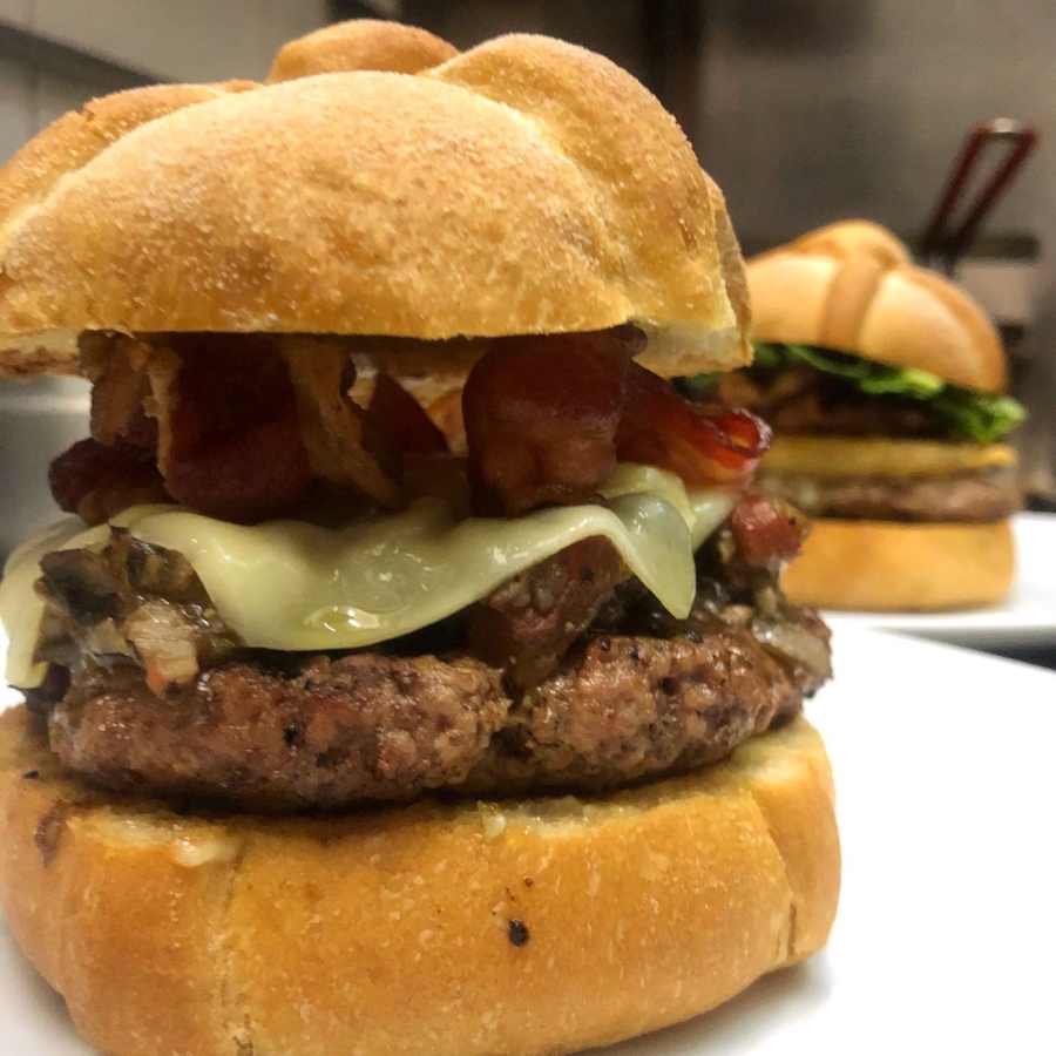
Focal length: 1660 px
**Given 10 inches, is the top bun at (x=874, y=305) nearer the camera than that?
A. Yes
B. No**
B. No

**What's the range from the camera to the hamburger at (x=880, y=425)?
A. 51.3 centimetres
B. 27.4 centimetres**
A. 51.3 centimetres

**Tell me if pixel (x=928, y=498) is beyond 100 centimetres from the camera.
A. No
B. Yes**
A. No

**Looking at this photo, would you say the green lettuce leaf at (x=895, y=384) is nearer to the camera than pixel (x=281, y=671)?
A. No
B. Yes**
A. No

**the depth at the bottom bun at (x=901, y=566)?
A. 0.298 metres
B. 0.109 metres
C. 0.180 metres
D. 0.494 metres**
D. 0.494 metres

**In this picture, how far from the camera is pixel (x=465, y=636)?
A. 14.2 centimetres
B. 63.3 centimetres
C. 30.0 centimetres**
C. 30.0 centimetres

